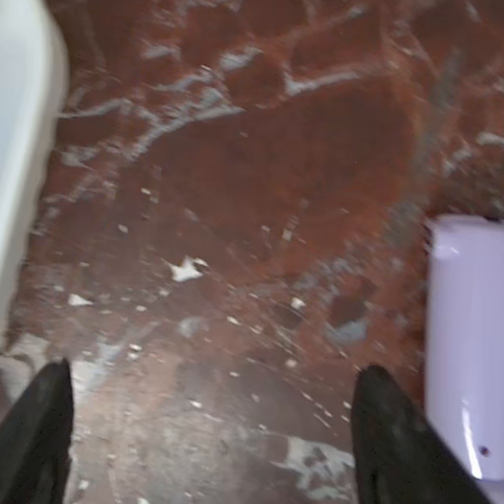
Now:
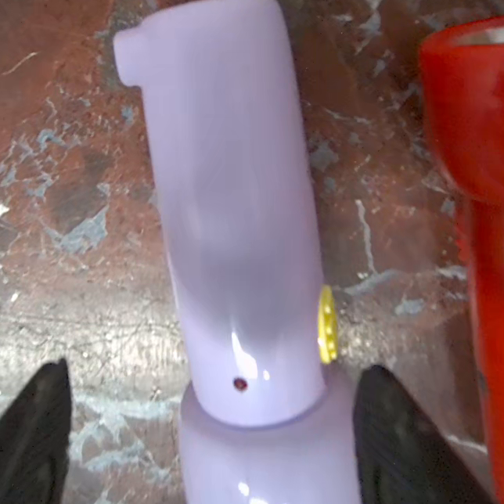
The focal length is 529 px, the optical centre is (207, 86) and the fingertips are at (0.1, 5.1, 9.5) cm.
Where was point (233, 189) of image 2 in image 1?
[490, 338]
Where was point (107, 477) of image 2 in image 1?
out of view
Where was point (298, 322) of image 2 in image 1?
out of view
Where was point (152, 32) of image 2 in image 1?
[456, 233]
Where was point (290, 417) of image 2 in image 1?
[501, 479]
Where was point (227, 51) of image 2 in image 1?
[500, 257]
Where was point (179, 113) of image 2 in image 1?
[471, 286]
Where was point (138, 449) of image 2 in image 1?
[347, 490]
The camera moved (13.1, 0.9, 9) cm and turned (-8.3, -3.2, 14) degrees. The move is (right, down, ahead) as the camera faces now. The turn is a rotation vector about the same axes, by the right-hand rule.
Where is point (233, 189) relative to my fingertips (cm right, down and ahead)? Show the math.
Same point in image 1: (490, 338)
Lens distortion: small
Corrected for the turn = (490, 338) rotated by (8.3, 3.2, -14) degrees = (558, 180)
Shift in x = 558 - 233 = 325 px
Pixels from centre = 558 - 207 = 351 px
Depth = (focal length * move right - pixels from centre * move ahead) / shift = (529 * 13.1 - 351 * 9) / 325 = (6929.9 - 3159) / 325 = 3770.9 / 325 = 11.6 cm
Right of the camera ~ 0.6 cm
Down from the camera ~ 2.1 cm
From the fingertips = (right, down, depth) - fingertips = (0.6, 2.1, 11.6) - (0.1, 5.1, 9.5) = (0.5, -3.0, 2.1) cm
Between the fingers? no
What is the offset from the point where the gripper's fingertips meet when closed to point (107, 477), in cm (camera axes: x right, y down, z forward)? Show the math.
Same point in image 1: out of view, so can't triangulate
Depth by eye ~ 16.2 cm
Right of the camera ~ -3.1 cm
Down from the camera ~ 11.2 cm
From the fingertips = (right, down, depth) - fingertips = (-3.1, 11.2, 16.2) - (0.1, 5.1, 9.5) = (-3.2, 6.1, 6.7) cm
Between the fingers? no
